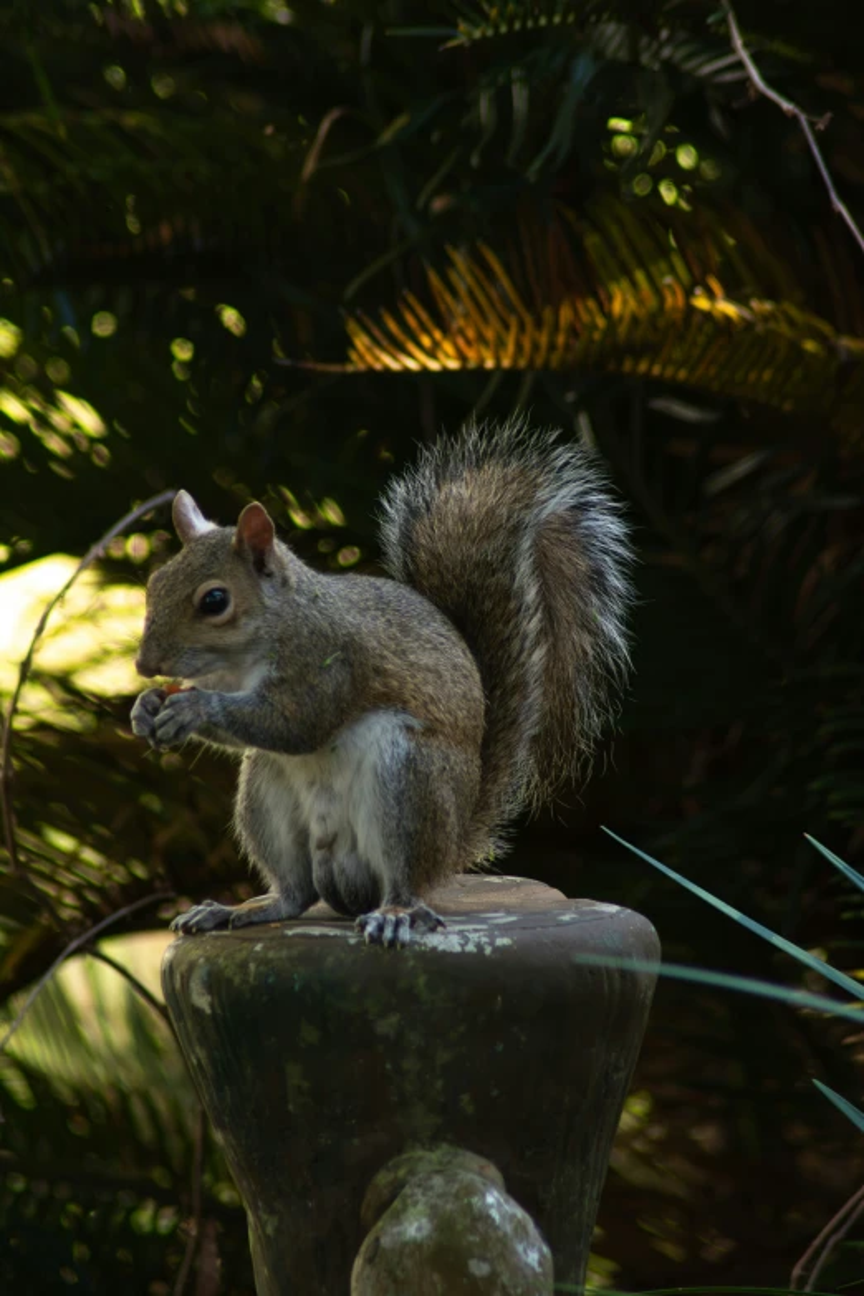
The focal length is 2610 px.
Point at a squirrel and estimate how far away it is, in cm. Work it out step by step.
Position in the image: (394, 672)
Endpoints: (176, 921), (603, 489)
Size in pixels = √((603 − 176)² + (921 − 489)²) = 607 px
Real size ≈ 26.0 cm
Depth = focal length × real size ÷ size in pixels = 2610 × 26.0 ÷ 607 = 111.8 cm
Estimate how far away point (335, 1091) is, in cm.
101.3
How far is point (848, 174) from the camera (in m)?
1.50
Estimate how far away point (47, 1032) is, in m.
1.55
